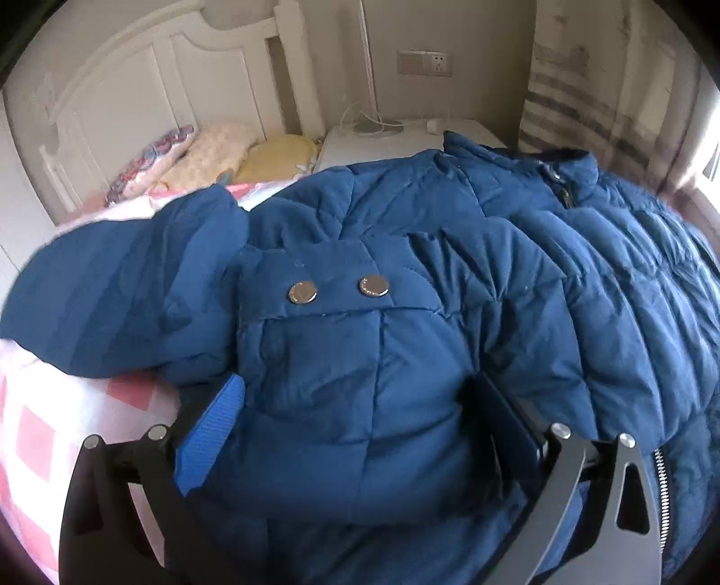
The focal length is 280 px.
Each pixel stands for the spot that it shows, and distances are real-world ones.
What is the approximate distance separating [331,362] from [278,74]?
2.941ft

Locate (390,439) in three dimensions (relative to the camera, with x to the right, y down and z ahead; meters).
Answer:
(0.011, 0.050, 0.088)

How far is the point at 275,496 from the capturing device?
0.075m

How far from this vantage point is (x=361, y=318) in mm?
107

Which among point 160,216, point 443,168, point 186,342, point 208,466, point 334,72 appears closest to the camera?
point 208,466

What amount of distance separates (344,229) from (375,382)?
0.350 ft

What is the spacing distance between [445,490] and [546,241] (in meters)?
0.131

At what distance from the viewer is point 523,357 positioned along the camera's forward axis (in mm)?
103

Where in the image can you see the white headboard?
[135, 90]

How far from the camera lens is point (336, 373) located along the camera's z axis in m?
0.096

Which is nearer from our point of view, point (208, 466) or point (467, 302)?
point (208, 466)

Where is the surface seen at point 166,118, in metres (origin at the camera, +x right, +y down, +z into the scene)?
(-0.687, -0.636, 0.649)

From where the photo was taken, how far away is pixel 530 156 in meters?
0.218

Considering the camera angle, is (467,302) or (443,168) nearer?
(467,302)

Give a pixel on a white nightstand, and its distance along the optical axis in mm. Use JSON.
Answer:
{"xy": [405, 135], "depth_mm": 653}

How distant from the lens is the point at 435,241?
132 mm

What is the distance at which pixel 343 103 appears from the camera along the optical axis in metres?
0.725

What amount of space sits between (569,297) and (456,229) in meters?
0.070

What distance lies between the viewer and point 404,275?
11.9cm
